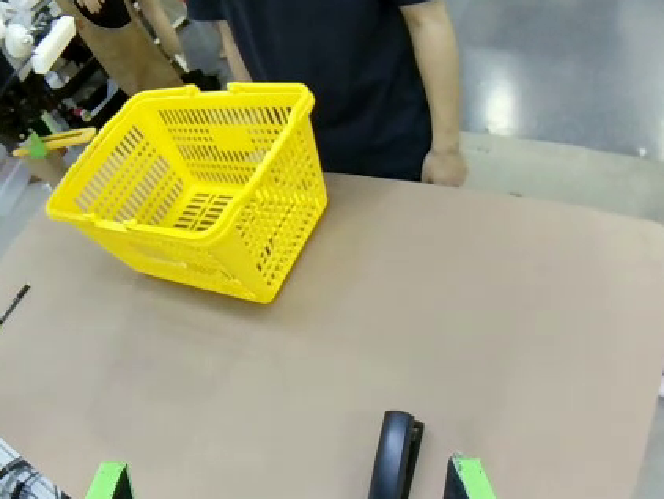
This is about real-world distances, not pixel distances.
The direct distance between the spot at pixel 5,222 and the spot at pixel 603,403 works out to 3.3 m.
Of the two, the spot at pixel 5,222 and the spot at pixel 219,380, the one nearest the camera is the spot at pixel 219,380.
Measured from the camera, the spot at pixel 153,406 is 0.7 m away.
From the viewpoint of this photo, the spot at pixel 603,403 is 0.5 m away.
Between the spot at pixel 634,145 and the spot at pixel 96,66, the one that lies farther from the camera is the spot at pixel 96,66.
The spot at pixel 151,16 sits 2.6 m from the camera.
